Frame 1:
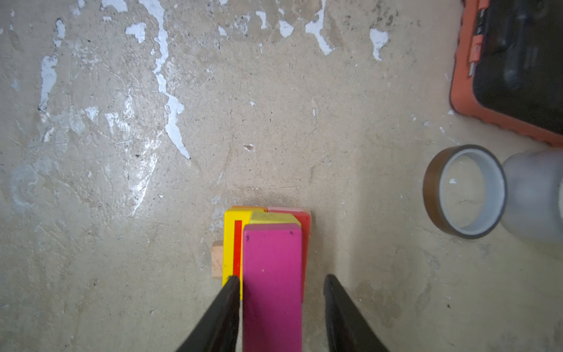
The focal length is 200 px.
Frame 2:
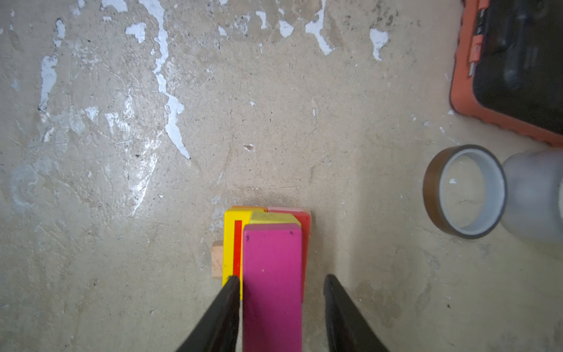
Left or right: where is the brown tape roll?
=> right
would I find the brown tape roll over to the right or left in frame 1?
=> right
